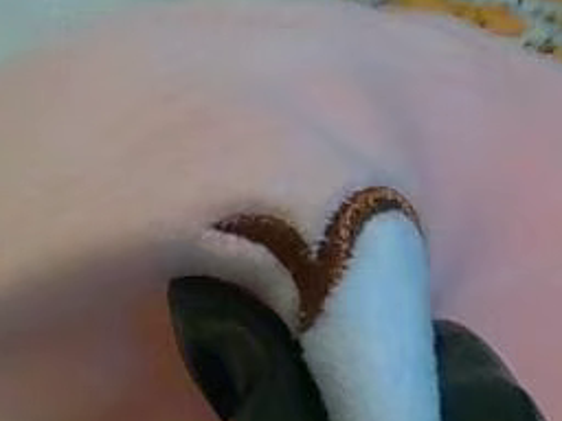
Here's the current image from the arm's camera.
Measured from the camera, the point at (554, 20) is 1209 mm away.
By my estimate, the point at (216, 229) is 86 mm from the camera.
The image puts the point at (301, 417) at a depth of 67 mm.
